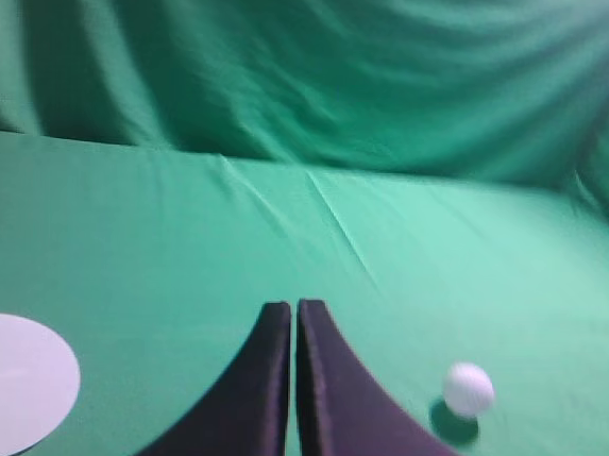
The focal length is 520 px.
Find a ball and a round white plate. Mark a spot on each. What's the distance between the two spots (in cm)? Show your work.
Ball: pixel (469, 388), depth ≈ 40.8 cm
Round white plate: pixel (13, 369), depth ≈ 35.9 cm
Difference across the image ≈ 32.9 cm
Depth difference = 40.8 − 35.9 = 4.9 cm
Straight-line distance = √(difference across the image² + depth difference²) = √(32.9² + 4.9²) = 33.3 cm
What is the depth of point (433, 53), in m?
0.750
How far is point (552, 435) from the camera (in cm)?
43.0
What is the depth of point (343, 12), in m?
0.686
